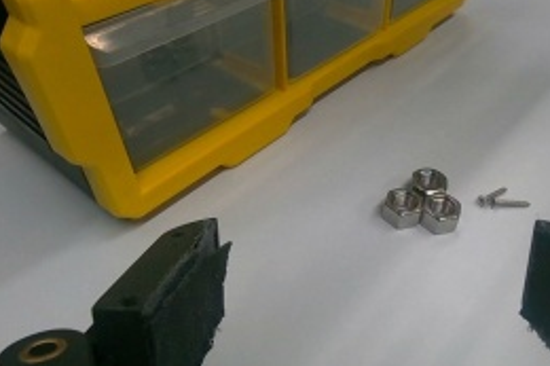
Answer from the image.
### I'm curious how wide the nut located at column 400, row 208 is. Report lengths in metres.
It's about 0.021 metres across.

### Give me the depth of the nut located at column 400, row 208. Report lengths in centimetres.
25.6 centimetres, roughly.

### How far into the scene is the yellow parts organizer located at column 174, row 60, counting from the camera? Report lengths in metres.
0.231 metres.

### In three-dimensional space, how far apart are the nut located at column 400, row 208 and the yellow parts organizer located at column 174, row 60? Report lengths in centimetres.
Just about 14.1 centimetres.

